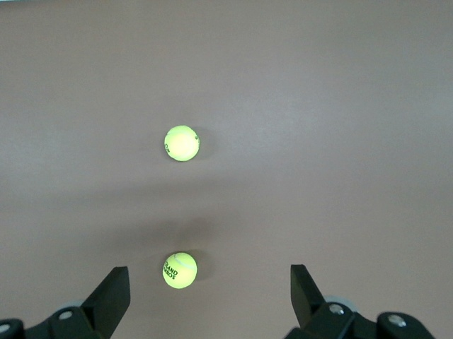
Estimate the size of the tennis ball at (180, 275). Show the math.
Real span ≈ 6.7 cm
Edges: (180, 252), (180, 288)
Apparent span = 288 - 252 = 36 px
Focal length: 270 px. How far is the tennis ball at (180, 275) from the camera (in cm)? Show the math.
Depth = focal length * real span / apparent span = 270 * 6.7 / 36 = 50.2 cm
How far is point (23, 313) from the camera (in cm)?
58.1
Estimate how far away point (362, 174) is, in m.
0.571
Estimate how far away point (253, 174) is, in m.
0.568
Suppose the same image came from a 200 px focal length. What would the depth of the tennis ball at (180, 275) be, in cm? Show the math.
Depth = focal length * real span / apparent span = 200 * 6.7 / 36 = 37.2 cm
